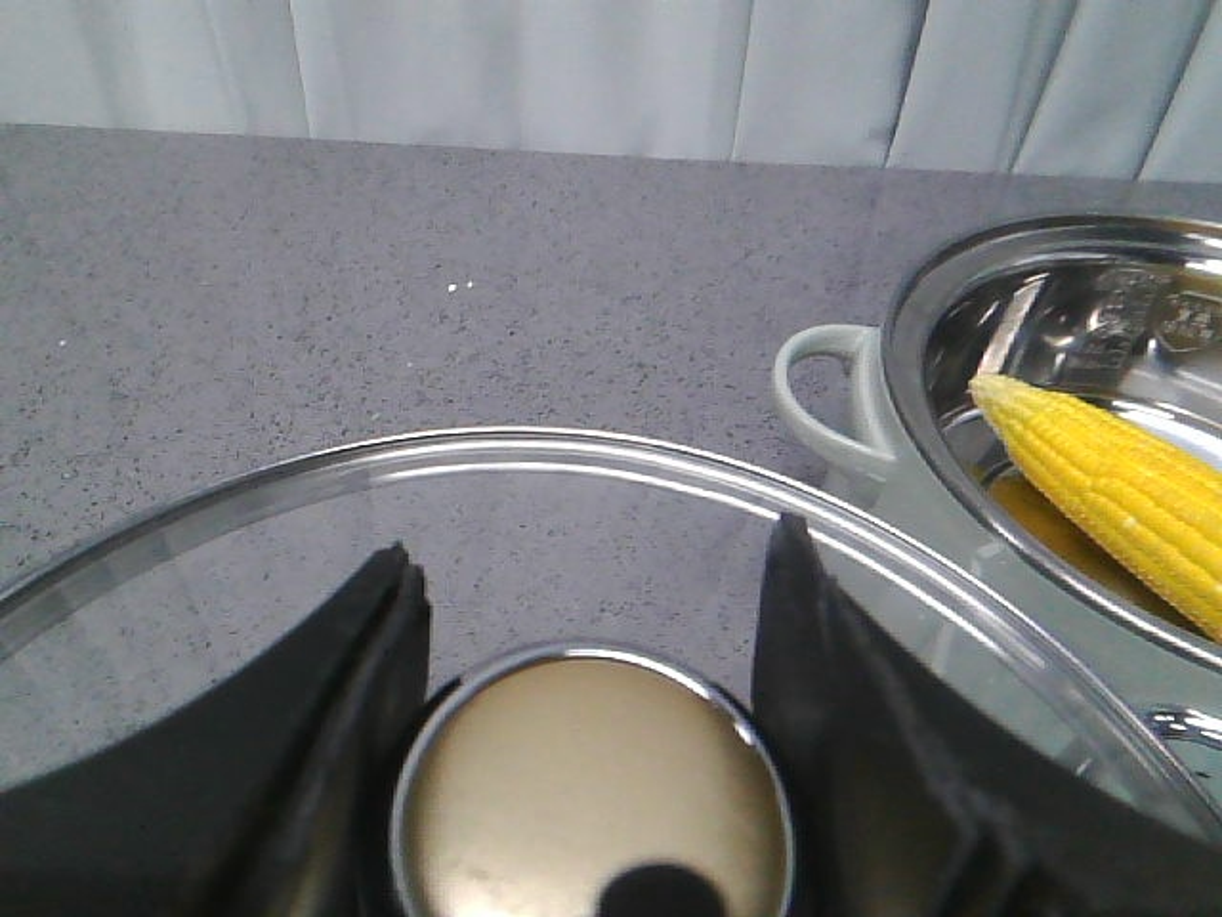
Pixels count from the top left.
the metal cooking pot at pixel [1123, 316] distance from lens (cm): 41
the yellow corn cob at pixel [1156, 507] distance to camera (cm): 34
